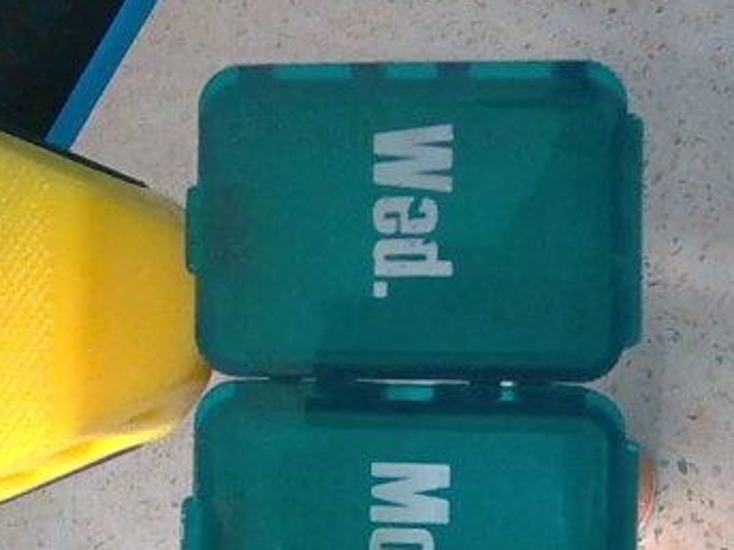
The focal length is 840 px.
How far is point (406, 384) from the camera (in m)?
0.076
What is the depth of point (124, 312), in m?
0.087
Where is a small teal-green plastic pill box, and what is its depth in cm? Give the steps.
Location: (397, 218)
Edges: (188, 221), (639, 221)
Size in the image = 639 - 188 = 451 px
Real size ≈ 4.1 cm
Distance from the camera = focal length × real size / size in the image = 840 × 4.1 / 451 = 7.6 cm
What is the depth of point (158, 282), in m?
0.087
